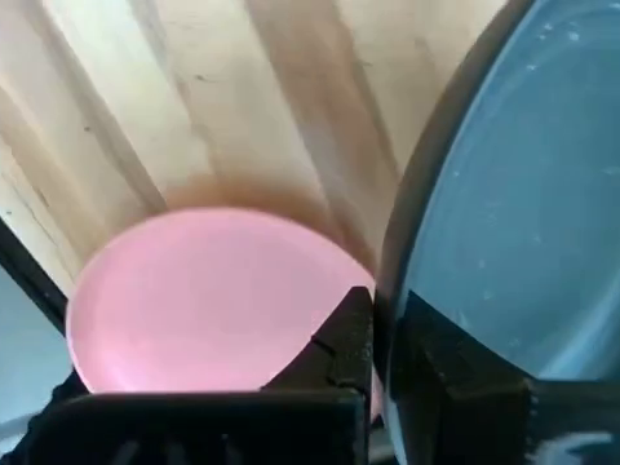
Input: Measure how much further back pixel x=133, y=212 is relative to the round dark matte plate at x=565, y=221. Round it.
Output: 5 inches
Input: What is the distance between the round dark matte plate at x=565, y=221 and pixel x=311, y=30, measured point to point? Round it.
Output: 6 inches
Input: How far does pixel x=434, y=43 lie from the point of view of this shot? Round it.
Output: 8 inches
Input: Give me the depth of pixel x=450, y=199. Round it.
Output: 4 inches
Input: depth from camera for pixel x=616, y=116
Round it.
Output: 5 inches
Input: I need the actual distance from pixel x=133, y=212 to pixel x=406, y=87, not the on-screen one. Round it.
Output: 7 inches
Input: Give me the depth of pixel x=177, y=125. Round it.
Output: 9 inches
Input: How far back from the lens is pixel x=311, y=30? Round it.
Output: 8 inches
